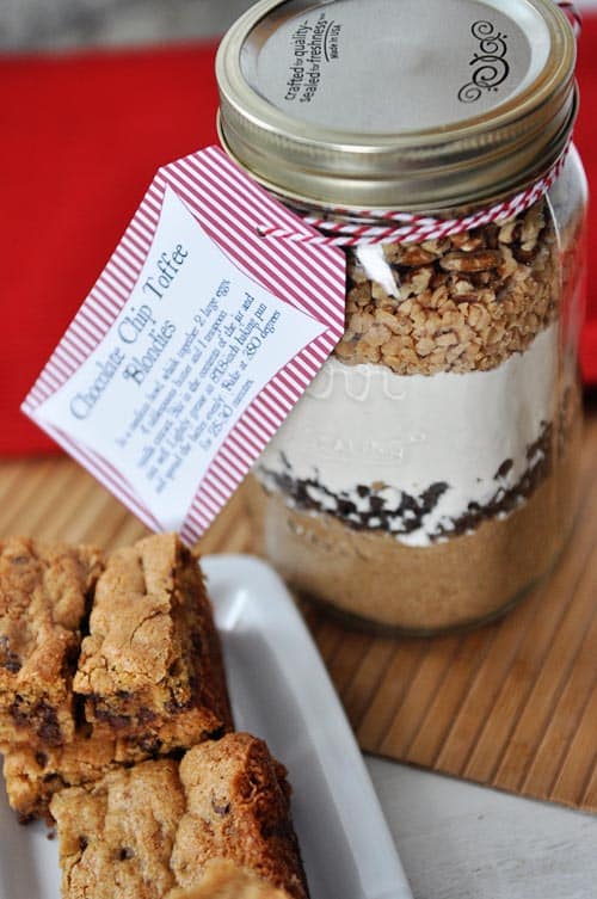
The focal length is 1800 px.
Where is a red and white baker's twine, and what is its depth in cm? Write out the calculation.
Location: (414, 222)
Edge pixels: (264, 236), (548, 189)
Apparent size = sqrt((548 - 264)**2 + (236 - 189)**2) = 288 px
Actual size ~ 7.3 cm
Depth = focal length * actual size / apparent size = 1800 * 7.3 / 288 = 45.6 cm
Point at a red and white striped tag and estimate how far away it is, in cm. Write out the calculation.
Location: (191, 344)
Edge pixels: (123, 502), (263, 190)
Apparent size = sqrt((263 - 123)**2 + (502 - 190)**2) = 342 px
Actual size ~ 9.4 cm
Depth = focal length * actual size / apparent size = 1800 * 9.4 / 342 = 49.5 cm
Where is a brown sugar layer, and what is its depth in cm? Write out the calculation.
Location: (426, 568)
Edge pixels: (278, 568), (560, 547)
Apparent size = sqrt((560 - 278)**2 + (568 - 547)**2) = 283 px
Actual size ~ 8.4 cm
Depth = focal length * actual size / apparent size = 1800 * 8.4 / 283 = 53.4 cm
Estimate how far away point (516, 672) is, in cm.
53.3
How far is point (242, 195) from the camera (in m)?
0.47
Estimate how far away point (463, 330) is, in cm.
47.1
